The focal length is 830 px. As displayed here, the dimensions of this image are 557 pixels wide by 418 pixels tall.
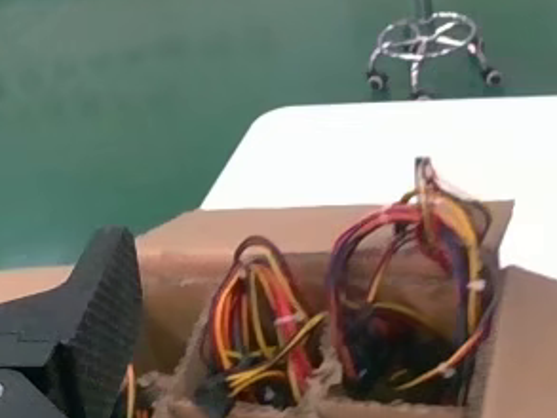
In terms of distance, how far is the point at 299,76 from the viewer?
9.360 feet

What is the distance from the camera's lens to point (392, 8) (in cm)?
313.3

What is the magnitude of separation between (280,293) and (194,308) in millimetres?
99

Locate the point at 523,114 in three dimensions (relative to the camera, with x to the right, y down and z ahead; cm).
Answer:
(33.1, -12.7, 108.8)

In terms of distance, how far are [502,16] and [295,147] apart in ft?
6.170

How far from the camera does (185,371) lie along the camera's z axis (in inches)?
18.47

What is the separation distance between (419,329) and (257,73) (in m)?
2.530

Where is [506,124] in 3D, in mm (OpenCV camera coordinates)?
(305, -113, 1079)

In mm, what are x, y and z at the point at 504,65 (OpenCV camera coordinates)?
(696, -441, 2486)

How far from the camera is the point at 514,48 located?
256.5cm

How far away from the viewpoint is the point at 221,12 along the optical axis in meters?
3.462

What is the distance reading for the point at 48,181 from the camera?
8.715 ft

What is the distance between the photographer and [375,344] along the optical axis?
0.479 m

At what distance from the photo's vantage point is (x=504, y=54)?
8.352ft

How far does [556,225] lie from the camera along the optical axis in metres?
0.890
